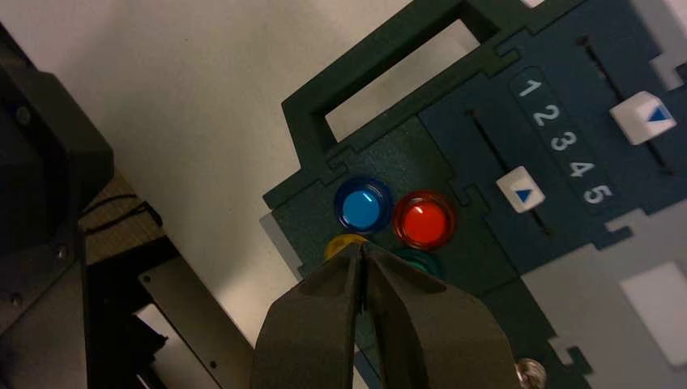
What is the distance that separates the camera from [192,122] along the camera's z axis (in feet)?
0.993

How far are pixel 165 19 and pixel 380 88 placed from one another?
19.6cm

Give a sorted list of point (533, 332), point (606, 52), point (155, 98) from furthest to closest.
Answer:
1. point (155, 98)
2. point (533, 332)
3. point (606, 52)

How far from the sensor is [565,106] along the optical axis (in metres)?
0.157

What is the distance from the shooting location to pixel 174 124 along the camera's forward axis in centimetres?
30.8

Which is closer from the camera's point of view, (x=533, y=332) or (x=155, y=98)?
(x=533, y=332)

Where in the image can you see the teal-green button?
(418,262)

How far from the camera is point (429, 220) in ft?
0.571

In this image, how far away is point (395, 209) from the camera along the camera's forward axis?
0.181m

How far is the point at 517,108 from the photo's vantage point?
16.1 cm

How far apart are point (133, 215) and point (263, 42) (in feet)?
0.667

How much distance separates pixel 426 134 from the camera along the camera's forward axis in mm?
173

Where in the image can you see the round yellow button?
(344, 242)

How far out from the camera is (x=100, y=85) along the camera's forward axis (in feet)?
1.052

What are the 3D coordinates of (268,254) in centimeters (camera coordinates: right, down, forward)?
(-6.2, 5.1, 30.5)

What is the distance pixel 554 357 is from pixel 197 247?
0.287 meters

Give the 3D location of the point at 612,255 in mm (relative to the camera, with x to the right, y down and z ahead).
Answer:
(131, 28, 163)

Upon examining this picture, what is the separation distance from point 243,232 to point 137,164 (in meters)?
0.124
